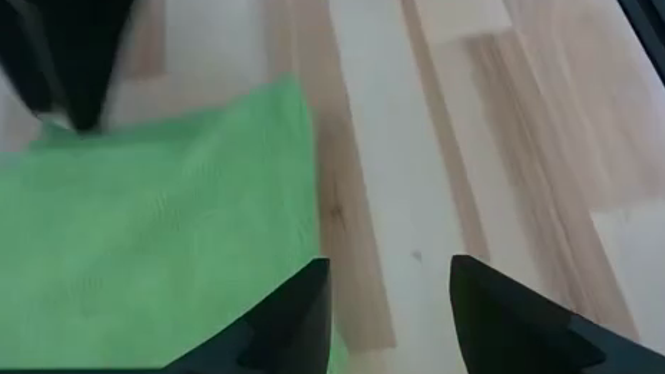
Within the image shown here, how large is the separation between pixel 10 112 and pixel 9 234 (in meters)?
0.09

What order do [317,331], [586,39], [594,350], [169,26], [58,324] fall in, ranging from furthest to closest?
[169,26] → [586,39] → [58,324] → [317,331] → [594,350]

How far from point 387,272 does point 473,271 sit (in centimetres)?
9.7

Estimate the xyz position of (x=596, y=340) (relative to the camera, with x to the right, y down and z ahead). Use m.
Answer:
(0.037, 0.022, 0.063)

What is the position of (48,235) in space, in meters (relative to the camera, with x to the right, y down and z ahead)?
(-0.116, 0.020, 0.190)

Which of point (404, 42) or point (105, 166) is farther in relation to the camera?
point (404, 42)

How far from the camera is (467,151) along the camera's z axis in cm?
20.8

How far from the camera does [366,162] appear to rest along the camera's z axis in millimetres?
211

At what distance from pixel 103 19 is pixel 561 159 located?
0.20 m

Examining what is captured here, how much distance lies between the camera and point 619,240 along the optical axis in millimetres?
183

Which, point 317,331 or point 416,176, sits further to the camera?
point 416,176

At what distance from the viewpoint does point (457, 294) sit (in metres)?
0.10

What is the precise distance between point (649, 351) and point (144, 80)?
247mm

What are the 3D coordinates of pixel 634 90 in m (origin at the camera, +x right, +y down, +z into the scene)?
(0.140, -0.045, 0.211)

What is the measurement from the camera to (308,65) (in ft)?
0.78

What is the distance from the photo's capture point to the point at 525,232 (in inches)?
7.43

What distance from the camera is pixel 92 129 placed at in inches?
7.96

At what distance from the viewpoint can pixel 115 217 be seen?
0.19 meters

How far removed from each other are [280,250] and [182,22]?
158 millimetres

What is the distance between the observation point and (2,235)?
195mm

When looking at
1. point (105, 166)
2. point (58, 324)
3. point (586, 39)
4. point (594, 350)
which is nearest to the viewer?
point (594, 350)

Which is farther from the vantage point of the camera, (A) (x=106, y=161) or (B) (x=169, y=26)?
(B) (x=169, y=26)
